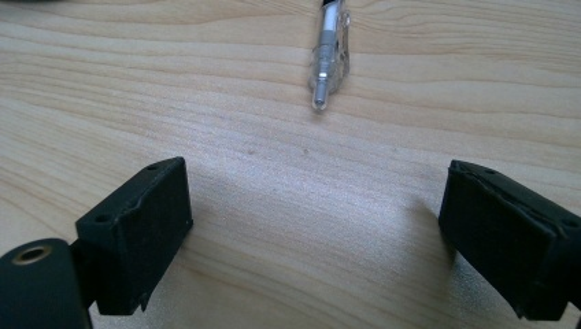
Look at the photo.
Prompt: please estimate depth for the spot at pixel (328, 51)
Report lengths in m.
Response: roughly 0.122 metres

Prompt: please estimate depth for the spot at pixel (221, 198)
Report lengths in m.
Response: roughly 0.103 metres

Prompt: please estimate depth for the spot at pixel (189, 145)
Report lengths in m.
Response: roughly 0.112 metres

Prompt: please estimate depth for the spot at pixel (134, 108)
Report lengths in m.
Response: roughly 0.120 metres

Prompt: please estimate depth for the spot at pixel (139, 257)
Report lengths in m.
Response: roughly 0.065 metres

Prompt: please estimate depth for the spot at pixel (452, 311)
Report lengths in m.
Response: roughly 0.087 metres

Prompt: Is the spot at pixel (133, 220) in excess of 0.1 metres from the lens? True or false?
Response: false

